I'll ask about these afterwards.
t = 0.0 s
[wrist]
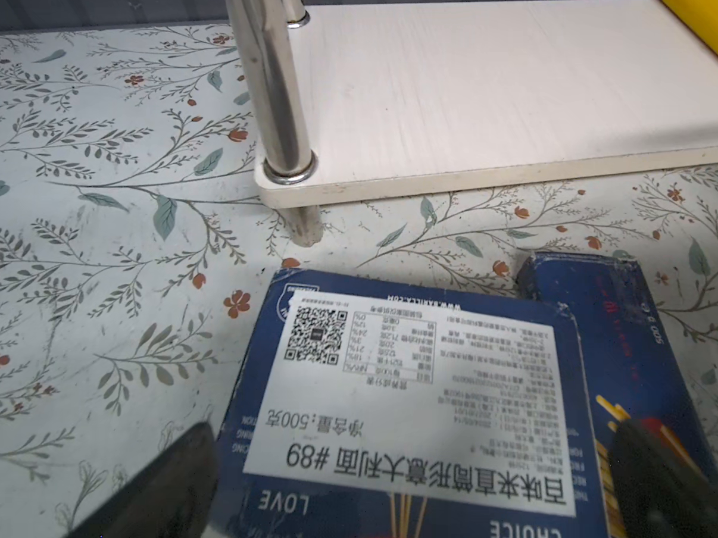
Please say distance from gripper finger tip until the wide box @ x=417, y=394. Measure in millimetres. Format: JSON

{"estimate_mm": 61}

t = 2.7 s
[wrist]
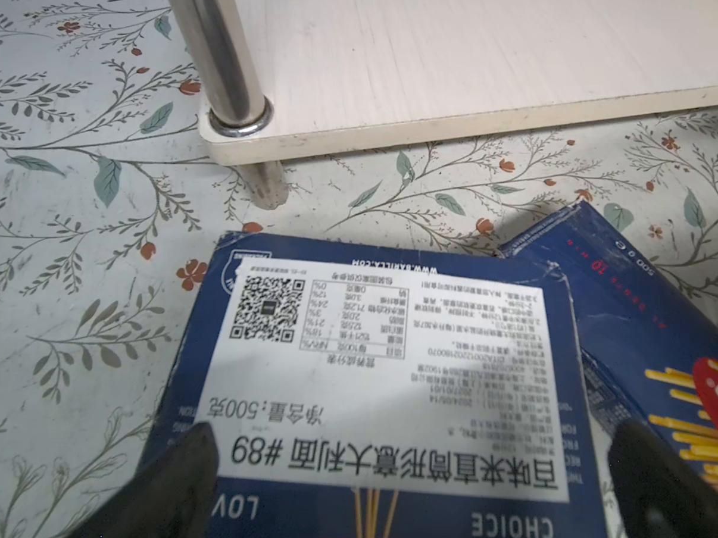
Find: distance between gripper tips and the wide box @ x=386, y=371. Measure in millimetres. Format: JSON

{"estimate_mm": 39}

